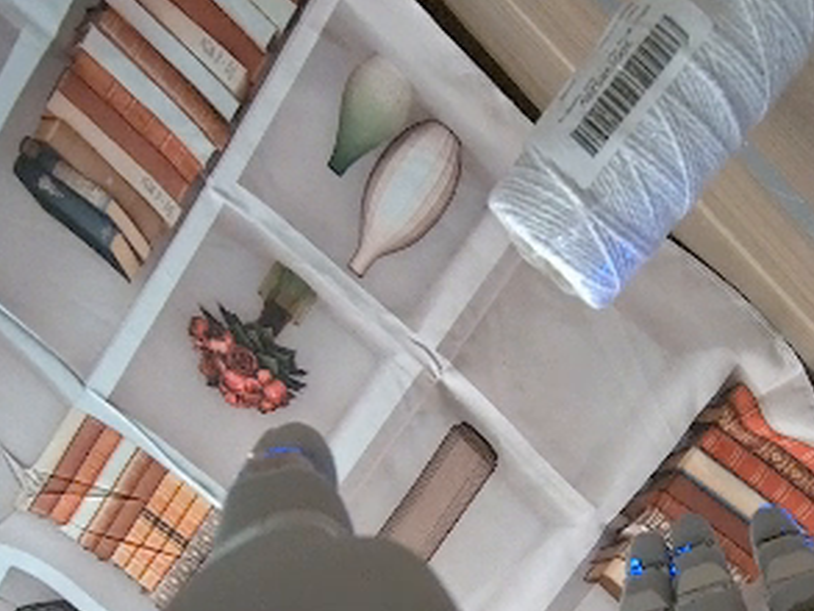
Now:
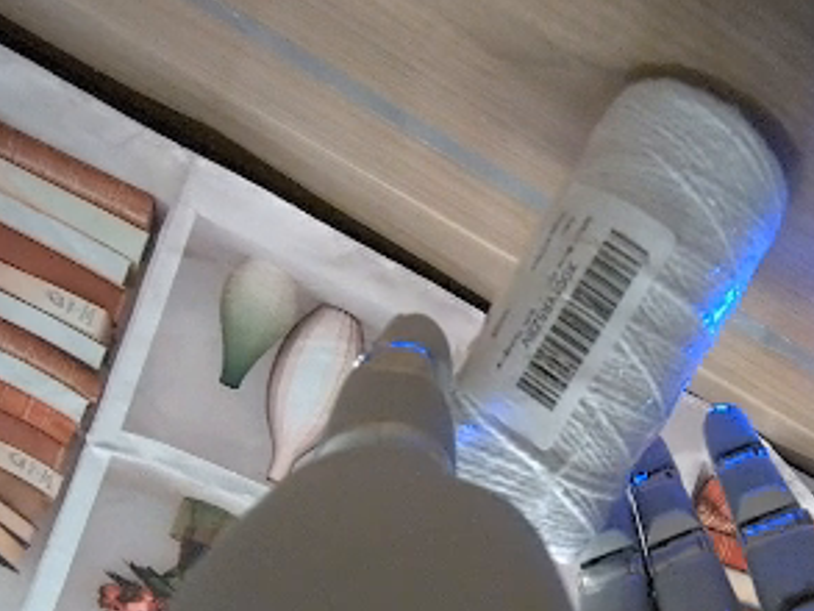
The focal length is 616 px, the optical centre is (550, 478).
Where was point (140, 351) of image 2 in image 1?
[266, 115]
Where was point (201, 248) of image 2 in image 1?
[338, 31]
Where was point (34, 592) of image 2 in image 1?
[139, 304]
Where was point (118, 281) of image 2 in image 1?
[261, 45]
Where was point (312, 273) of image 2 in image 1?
[430, 86]
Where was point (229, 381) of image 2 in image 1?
[335, 167]
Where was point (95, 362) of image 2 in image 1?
[228, 114]
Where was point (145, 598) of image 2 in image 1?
[226, 340]
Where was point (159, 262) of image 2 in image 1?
[300, 35]
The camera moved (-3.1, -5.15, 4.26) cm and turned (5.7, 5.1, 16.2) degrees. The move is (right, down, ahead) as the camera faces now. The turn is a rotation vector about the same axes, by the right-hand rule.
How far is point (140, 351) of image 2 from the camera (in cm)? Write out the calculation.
In image 1: (266, 115)
Lens distortion: small, but non-square pixels can throw off triangulation
Estimated depth ≈ 41.4 cm
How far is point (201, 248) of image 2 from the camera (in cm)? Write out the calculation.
In image 1: (338, 31)
Lens distortion: small, but non-square pixels can throw off triangulation
Estimated depth ≈ 41.2 cm
